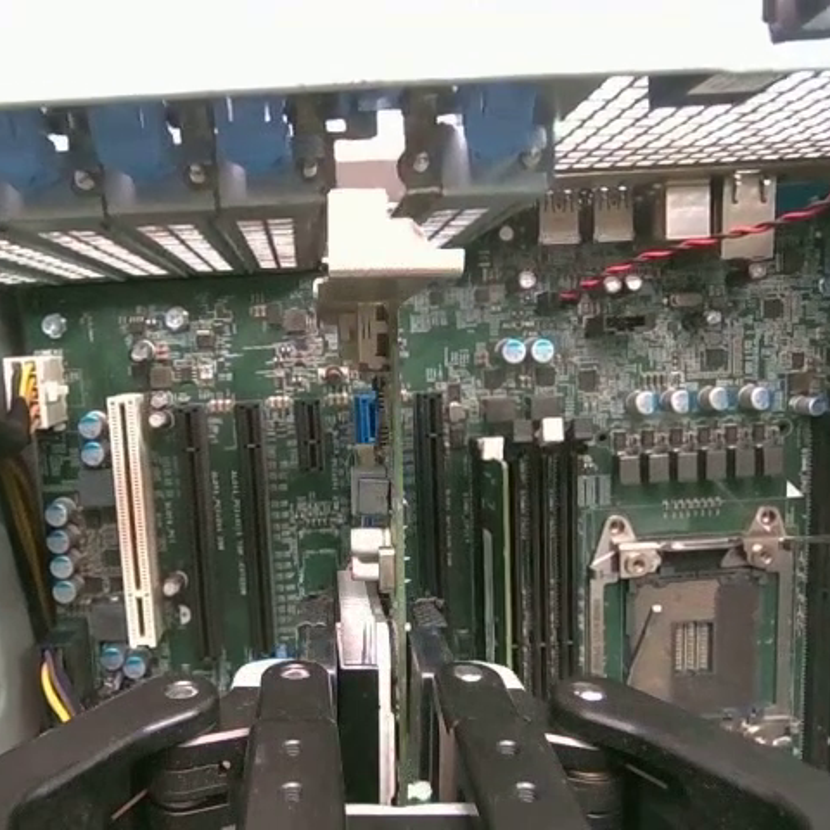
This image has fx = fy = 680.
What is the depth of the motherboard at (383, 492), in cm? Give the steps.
Actual size ≈ 27.1 cm
Endpoints: (47, 508), (810, 472)
Apparent size = √((810 - 47)² + (508 - 472)²) = 764 px
Depth = focal length × actual size / apparent size = 680 × 27.1 / 764 = 24.1 cm
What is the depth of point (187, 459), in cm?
23.2
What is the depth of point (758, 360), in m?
0.240
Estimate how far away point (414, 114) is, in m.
0.121
